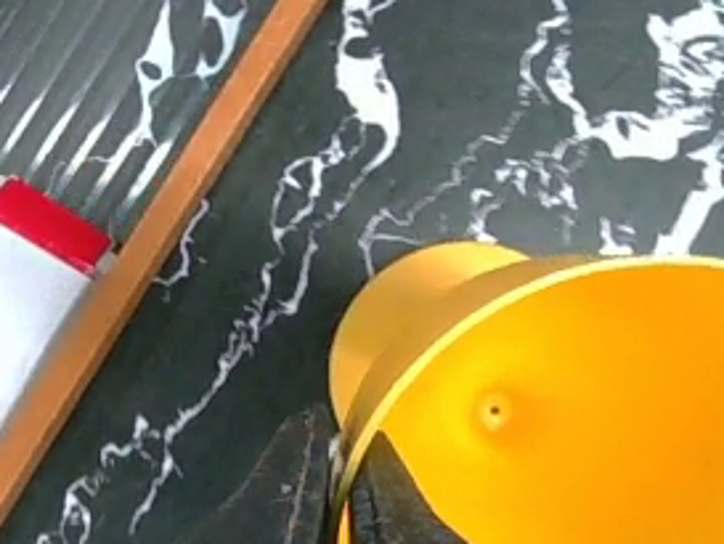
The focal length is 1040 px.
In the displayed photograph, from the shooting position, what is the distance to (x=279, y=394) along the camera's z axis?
0.991 ft

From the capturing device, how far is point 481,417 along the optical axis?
0.199 metres

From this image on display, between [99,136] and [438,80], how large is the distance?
0.330 feet

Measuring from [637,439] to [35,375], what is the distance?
17.1cm

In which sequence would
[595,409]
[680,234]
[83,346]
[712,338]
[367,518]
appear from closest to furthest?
[367,518]
[712,338]
[595,409]
[83,346]
[680,234]

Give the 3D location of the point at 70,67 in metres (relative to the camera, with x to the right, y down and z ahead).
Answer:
(-0.086, -0.060, 0.308)

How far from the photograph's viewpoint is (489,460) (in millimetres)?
196

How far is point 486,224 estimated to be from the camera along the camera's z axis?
0.304m

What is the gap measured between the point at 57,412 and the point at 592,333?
6.17 inches

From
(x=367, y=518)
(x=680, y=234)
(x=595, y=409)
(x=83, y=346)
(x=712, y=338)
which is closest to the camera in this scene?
(x=367, y=518)

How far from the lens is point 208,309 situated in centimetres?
30.4

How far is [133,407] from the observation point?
302 millimetres

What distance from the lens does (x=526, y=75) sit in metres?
0.307

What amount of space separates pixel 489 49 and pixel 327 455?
0.204 meters

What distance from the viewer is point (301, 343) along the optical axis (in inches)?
11.93

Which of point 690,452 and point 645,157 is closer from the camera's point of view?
point 690,452

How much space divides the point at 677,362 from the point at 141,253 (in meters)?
0.157

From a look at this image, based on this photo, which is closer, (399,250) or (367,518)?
(367,518)

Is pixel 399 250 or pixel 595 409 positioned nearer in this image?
pixel 595 409

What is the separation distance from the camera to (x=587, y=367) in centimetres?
18.6

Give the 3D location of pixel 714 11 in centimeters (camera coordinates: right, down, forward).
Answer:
(10.3, -7.6, 30.7)

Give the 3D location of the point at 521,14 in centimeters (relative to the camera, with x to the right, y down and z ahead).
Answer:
(4.6, -7.5, 30.8)

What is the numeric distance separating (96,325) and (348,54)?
0.351 feet
